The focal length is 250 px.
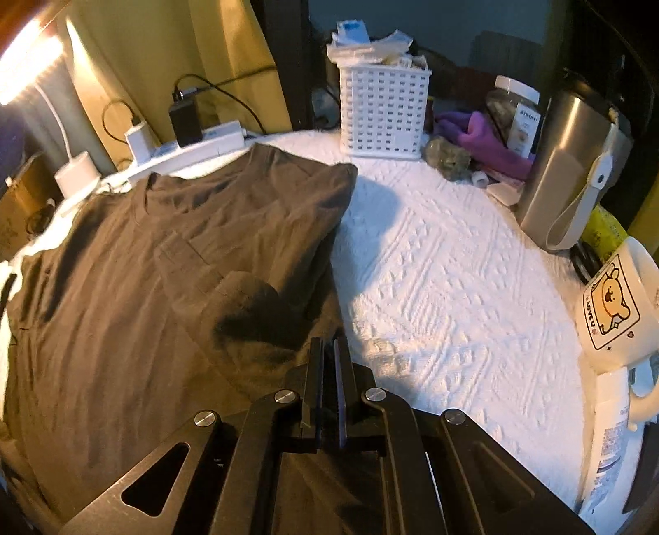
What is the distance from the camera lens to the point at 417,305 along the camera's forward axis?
0.516 ft

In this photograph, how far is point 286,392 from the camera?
0.077 meters

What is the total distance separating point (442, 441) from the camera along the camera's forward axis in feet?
0.188

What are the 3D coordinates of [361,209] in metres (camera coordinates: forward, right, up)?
(0.215, 0.030, 0.062)

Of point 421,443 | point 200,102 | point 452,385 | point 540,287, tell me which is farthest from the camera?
point 200,102

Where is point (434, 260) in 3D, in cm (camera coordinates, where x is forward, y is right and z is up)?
(17.9, 8.0, 1.5)

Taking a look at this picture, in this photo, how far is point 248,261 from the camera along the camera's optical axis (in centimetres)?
17.8

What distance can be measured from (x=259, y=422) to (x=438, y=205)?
0.226m

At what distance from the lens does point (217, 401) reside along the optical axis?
0.122 meters

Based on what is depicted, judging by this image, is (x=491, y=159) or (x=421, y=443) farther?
(x=491, y=159)

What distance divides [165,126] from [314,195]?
31.3 cm

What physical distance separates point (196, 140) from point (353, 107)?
0.220 m

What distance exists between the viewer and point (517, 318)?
5.71 inches

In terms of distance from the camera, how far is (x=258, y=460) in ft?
0.160

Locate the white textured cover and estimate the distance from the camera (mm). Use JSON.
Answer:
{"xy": [445, 288], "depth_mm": 163}

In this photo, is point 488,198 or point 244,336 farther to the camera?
point 488,198

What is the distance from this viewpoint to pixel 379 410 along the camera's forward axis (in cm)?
6.9
